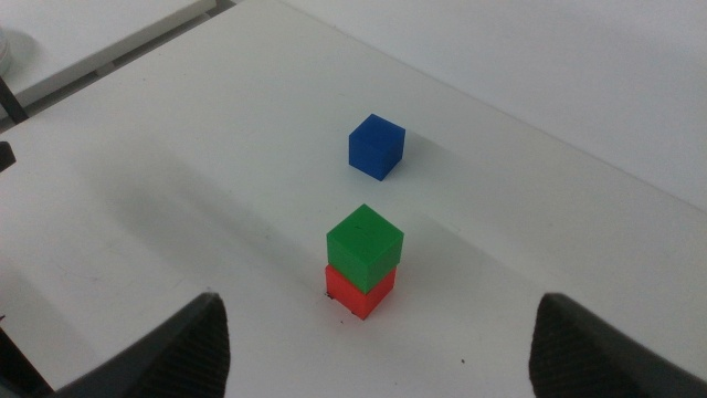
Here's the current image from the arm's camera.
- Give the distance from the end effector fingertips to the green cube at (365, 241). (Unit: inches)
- 12.4 inches
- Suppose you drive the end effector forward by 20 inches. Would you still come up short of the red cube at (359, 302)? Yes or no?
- no
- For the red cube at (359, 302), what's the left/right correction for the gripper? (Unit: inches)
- left by 0.1 inches
